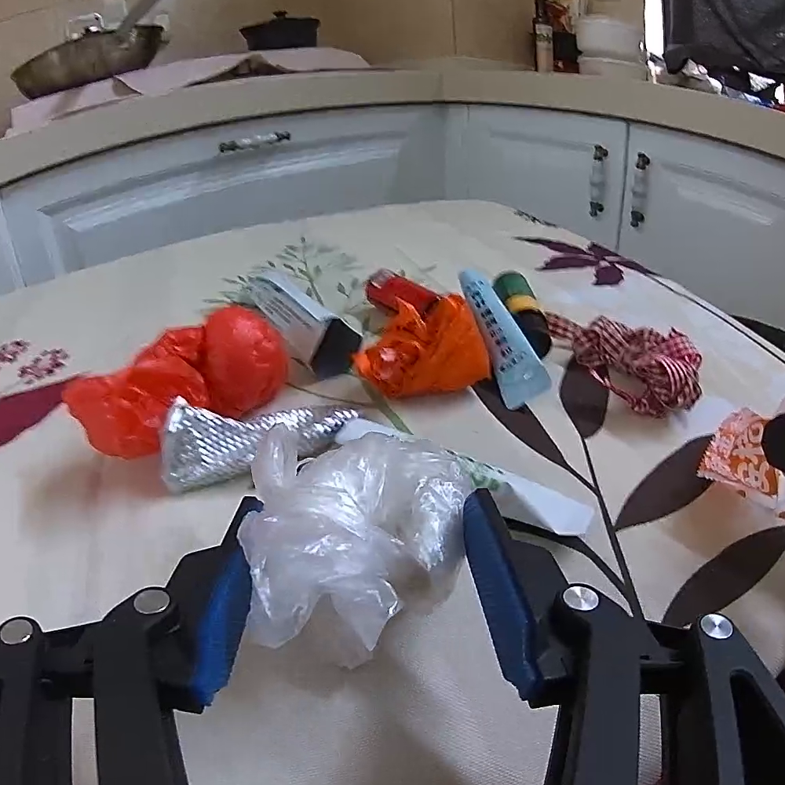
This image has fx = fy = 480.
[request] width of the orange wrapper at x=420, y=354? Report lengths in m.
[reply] 0.036 meters.
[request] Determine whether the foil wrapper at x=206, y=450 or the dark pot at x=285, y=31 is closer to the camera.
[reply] The foil wrapper.
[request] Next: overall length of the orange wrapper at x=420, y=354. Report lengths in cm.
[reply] 5.3 centimeters.
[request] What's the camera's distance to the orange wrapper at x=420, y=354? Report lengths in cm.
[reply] 19.9 centimeters.
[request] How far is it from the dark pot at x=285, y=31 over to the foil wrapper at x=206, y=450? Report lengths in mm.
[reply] 1029 millimeters.
